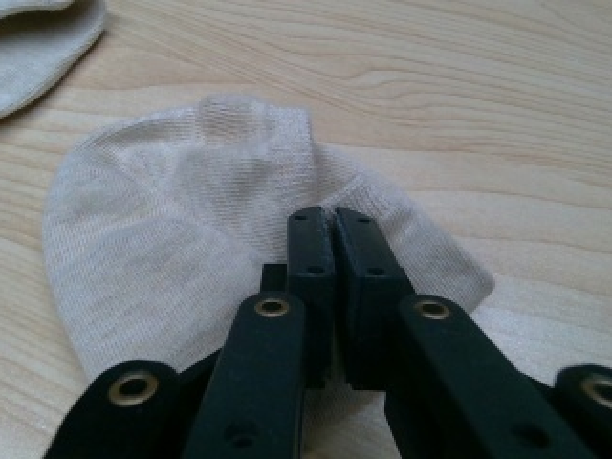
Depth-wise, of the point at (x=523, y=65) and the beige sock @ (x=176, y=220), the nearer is the beige sock @ (x=176, y=220).
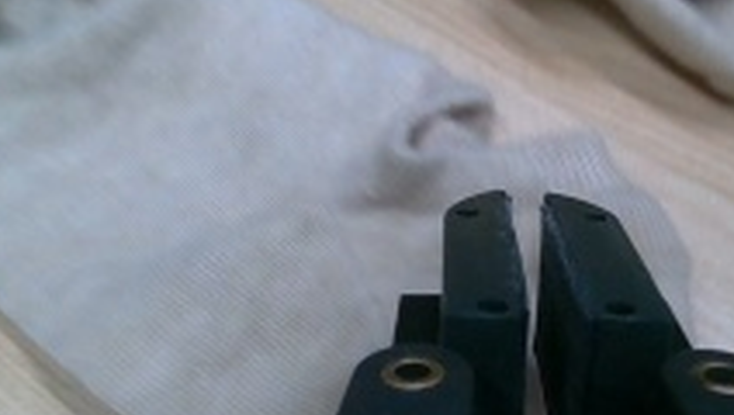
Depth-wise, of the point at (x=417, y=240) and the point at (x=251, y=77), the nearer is the point at (x=417, y=240).
